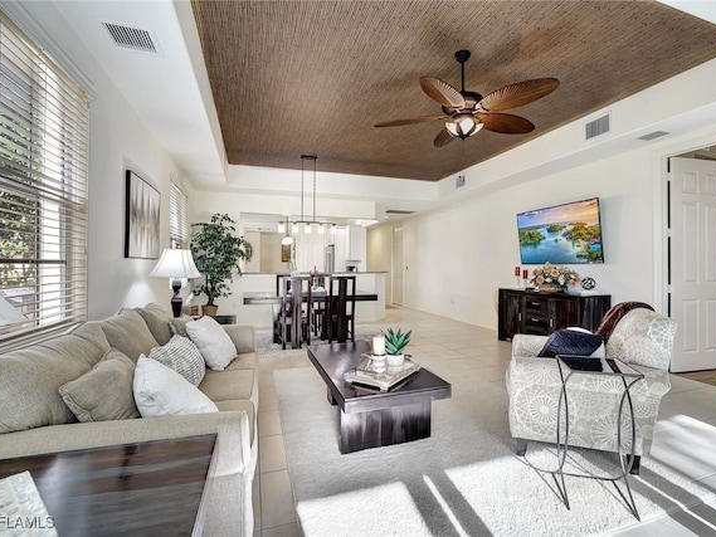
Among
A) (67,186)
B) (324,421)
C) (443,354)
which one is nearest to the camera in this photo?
(67,186)

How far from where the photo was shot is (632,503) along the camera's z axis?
5.50 feet

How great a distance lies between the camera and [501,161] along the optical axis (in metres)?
5.34

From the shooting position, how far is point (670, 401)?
2.92 m

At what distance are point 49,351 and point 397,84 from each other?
3204 mm

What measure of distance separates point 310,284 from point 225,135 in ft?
7.51

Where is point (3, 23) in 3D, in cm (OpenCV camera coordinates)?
(-151, -105, 157)

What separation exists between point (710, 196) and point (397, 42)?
3.94m

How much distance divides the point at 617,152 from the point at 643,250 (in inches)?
48.2

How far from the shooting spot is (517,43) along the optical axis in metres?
2.68

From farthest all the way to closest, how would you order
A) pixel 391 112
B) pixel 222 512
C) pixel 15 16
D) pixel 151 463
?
pixel 391 112 → pixel 15 16 → pixel 222 512 → pixel 151 463

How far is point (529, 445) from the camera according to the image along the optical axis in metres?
2.26

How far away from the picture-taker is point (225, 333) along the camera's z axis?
9.62 ft

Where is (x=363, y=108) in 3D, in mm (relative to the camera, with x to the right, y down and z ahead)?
(64, -1744, 3863)

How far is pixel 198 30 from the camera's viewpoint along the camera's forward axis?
100 inches

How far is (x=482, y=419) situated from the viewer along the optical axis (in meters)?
2.65

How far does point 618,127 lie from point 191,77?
4.03 metres

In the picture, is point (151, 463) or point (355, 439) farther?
point (355, 439)

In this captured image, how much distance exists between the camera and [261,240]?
9.84 m

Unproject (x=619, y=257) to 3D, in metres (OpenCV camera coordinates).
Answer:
(3.21, -0.14, 4.22)

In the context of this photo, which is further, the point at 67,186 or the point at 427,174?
the point at 427,174

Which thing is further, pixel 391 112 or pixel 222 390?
pixel 391 112

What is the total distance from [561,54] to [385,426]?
10.4 ft
